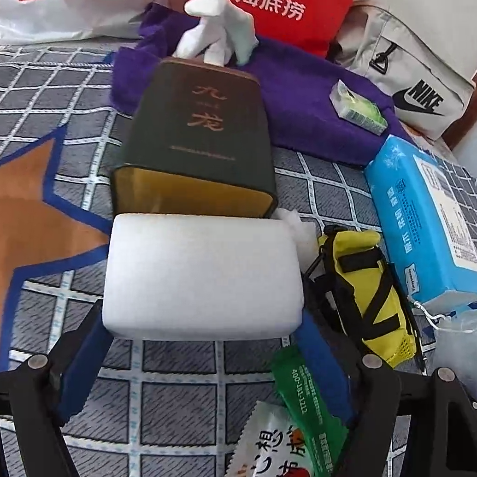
Prompt: What size is the white foam block at pixel (181,276) along its longest edge (inches)? Answer in a sentence.
Response: It's about 3.0 in long.

Prompt: What's the white foam block at pixel (181,276)'s width (inches)? Tell me briefly.
Response: Best guess: 2.0 in.

Prompt: Between the white glove at pixel (225,31) and the white foam block at pixel (181,276), what's closest to the camera? Answer in a sentence.
Response: The nearer one is the white foam block.

